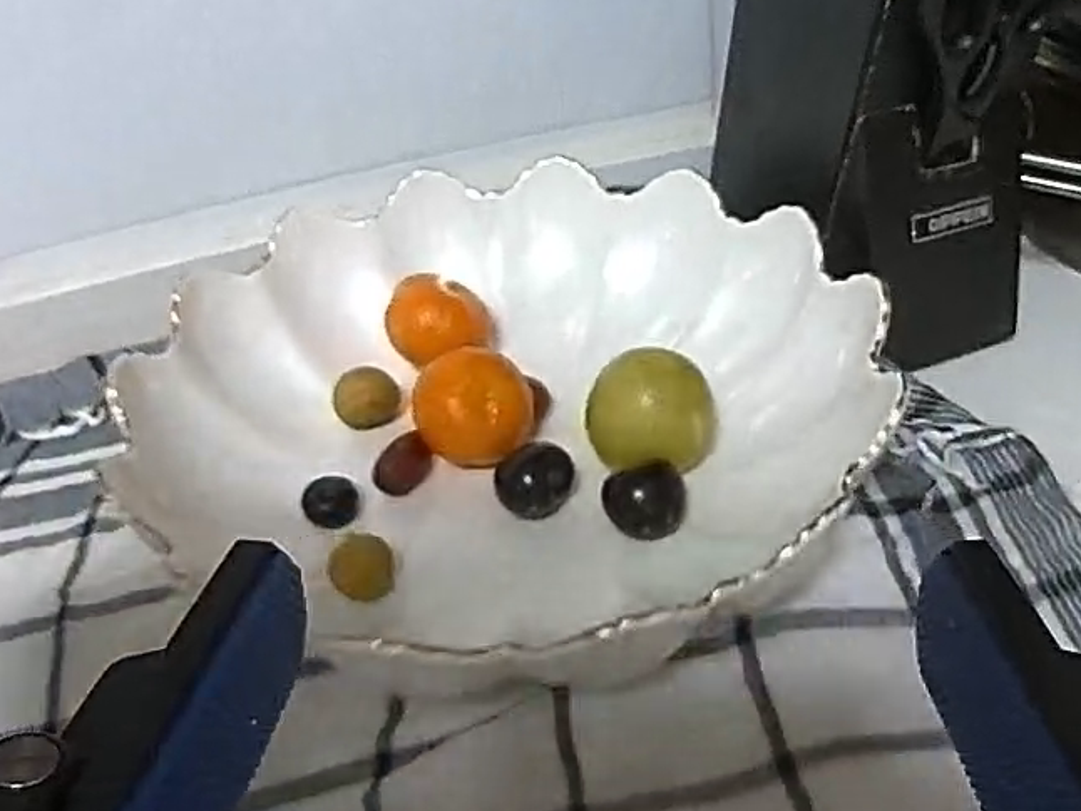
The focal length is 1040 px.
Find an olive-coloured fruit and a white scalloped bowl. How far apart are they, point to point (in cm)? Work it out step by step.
Olive-coloured fruit: at (646, 405), depth: about 36.7 cm
White scalloped bowl: at (581, 270), depth: about 47.2 cm
Offset in the image plane: about 5.5 cm
Depth offset = 47.2 - 36.7 = 10.5 cm
Straight-line distance = sqrt(offset in the image plane^2 + depth offset^2) = sqrt(5.5^2 + 10.5^2) = 11.9 cm
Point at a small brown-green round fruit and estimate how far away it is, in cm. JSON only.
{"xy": [358, 564], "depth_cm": 34.2}
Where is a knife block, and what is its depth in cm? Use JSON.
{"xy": [832, 81], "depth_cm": 39.7}
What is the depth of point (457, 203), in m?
0.48
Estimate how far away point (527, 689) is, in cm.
30.8
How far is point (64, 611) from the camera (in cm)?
34.0
